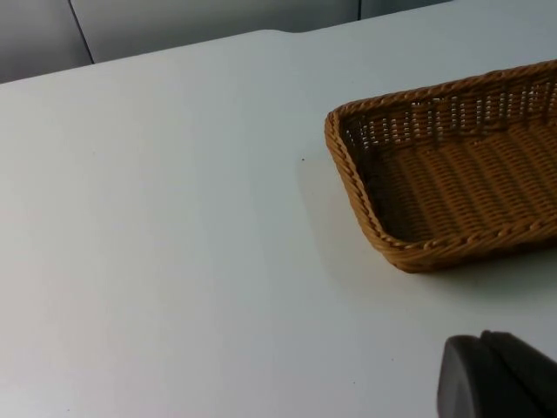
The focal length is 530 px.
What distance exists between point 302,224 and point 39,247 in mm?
254

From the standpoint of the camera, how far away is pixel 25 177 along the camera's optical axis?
587 millimetres

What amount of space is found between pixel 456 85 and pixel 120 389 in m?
0.41

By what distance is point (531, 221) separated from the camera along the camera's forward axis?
417 mm

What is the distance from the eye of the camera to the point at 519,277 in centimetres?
45.5

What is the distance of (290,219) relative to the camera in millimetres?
518

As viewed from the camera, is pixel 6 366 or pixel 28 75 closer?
pixel 6 366

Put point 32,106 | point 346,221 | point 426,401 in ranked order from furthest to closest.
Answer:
point 32,106, point 346,221, point 426,401

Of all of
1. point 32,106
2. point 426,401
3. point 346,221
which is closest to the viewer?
point 426,401

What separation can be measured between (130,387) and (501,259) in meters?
0.33

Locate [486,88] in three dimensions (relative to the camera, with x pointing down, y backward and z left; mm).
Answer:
(-130, -537, -205)

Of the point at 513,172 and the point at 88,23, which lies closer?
the point at 513,172

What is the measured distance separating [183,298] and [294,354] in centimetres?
11.2

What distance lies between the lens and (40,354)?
441 millimetres

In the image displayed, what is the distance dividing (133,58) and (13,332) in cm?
41.7

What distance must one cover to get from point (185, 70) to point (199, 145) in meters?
0.16

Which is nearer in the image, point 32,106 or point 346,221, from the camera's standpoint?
point 346,221

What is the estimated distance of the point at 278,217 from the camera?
20.50 inches

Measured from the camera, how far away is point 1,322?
1.524ft

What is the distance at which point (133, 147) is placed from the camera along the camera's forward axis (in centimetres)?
60.7

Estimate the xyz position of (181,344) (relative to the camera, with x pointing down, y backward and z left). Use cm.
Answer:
(10.3, -43.8, 8.2)

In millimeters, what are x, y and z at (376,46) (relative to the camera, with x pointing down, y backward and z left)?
(-226, -705, -124)

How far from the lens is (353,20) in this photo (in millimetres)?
810
